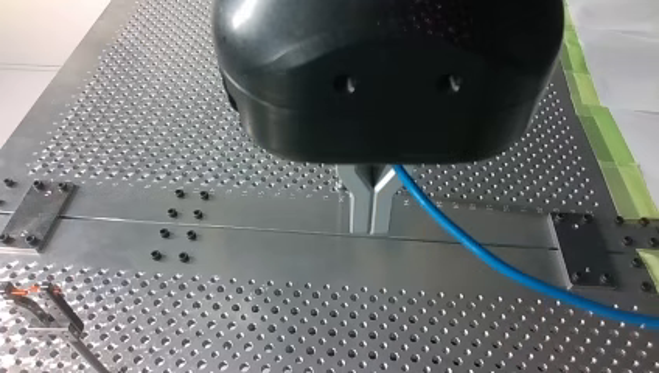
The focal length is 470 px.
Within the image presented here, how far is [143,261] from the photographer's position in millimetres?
515

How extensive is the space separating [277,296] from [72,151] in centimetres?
35.2

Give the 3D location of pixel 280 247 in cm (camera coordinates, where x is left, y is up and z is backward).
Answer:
(6.1, -5.2, -53.0)

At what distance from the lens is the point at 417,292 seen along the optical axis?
19.55 inches

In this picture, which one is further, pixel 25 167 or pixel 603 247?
pixel 25 167

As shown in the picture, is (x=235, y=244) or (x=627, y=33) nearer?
(x=235, y=244)

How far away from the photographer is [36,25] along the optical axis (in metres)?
1.676

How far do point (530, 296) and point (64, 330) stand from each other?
42.8cm

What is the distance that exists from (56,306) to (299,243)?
0.851 ft

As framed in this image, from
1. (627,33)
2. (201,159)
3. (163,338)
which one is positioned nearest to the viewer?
(163,338)

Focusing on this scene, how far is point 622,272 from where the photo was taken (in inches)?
20.34

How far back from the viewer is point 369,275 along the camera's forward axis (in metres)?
0.509

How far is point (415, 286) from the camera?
0.501 meters

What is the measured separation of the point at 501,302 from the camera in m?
0.490

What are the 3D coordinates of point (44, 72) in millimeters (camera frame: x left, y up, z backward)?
(1124, 499, -1832)

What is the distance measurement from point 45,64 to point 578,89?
6.118ft

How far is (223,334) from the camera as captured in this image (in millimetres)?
465

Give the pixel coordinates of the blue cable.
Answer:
(496,261)
